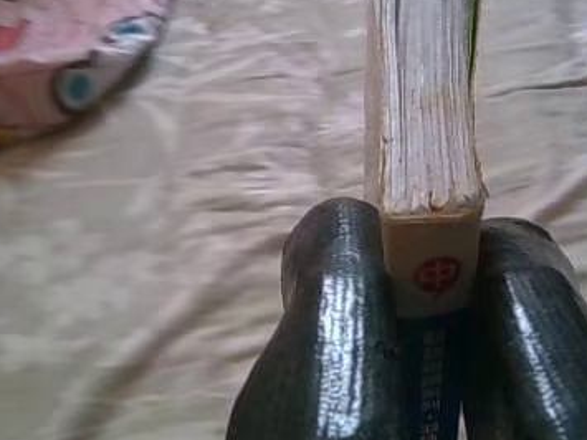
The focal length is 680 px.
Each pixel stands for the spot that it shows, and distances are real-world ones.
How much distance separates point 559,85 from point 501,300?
23.34 inches

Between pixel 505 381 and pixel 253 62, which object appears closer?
pixel 505 381

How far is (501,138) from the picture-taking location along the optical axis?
567 mm

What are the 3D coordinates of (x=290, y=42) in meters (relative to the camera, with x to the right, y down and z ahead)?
(-0.004, -0.202, 0.750)

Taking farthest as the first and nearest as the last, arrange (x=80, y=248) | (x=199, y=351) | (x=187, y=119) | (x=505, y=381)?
(x=187, y=119) > (x=80, y=248) > (x=199, y=351) > (x=505, y=381)

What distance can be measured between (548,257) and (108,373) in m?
0.444

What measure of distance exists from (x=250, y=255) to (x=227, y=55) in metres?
0.313

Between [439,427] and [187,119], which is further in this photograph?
[187,119]

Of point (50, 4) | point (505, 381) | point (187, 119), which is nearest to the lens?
point (505, 381)

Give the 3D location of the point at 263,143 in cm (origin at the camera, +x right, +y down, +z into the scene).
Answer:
(-2.8, -7.2, 63.0)

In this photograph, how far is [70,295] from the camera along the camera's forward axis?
0.538 metres

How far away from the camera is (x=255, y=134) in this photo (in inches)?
25.21

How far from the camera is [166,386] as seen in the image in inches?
18.23

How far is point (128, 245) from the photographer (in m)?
0.564

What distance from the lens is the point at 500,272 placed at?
2.88 inches

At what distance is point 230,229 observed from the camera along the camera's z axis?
1.816ft

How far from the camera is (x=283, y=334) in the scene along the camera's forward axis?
0.069m

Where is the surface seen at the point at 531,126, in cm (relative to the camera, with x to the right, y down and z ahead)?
(21.2, -8.3, 56.8)

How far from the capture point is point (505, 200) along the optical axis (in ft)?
1.681

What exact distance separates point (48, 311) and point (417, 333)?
0.498m

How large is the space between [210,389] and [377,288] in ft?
1.324

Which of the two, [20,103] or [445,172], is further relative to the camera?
[20,103]
